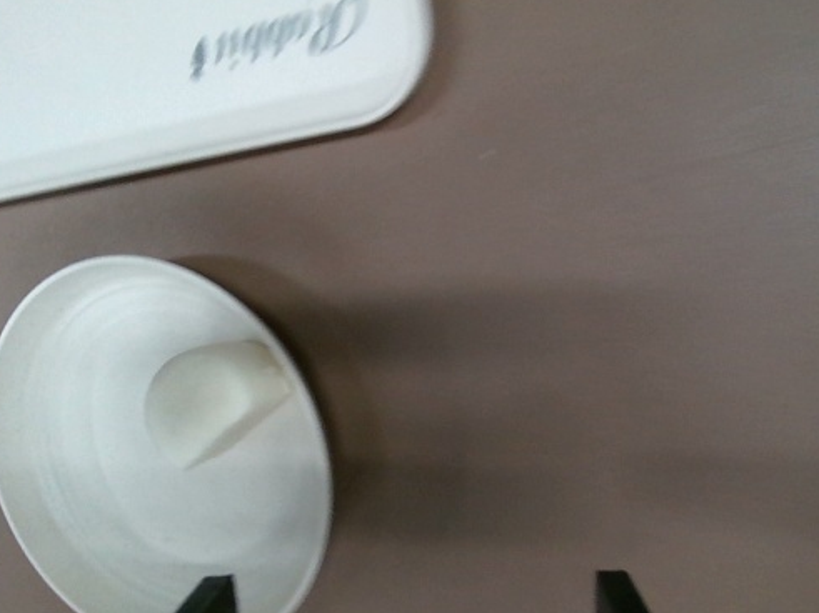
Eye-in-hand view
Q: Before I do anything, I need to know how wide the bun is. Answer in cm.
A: 4.8 centimeters
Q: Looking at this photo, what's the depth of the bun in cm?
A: 30.1 centimeters
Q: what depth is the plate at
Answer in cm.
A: 33.6 centimeters
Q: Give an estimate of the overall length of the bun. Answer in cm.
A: 6.7 centimeters
